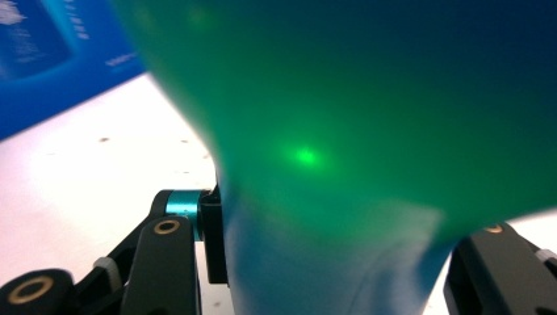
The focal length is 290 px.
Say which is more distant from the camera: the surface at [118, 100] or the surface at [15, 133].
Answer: The surface at [118, 100].
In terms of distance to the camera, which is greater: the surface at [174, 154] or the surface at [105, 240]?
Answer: The surface at [174, 154].
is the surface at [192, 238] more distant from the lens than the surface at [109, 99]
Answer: No.
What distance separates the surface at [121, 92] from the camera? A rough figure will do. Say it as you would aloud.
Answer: Thirty-three centimetres.
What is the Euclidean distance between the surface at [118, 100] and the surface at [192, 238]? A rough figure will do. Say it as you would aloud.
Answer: Thirty centimetres.
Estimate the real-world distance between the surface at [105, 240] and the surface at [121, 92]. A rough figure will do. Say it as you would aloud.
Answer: Twenty-one centimetres.
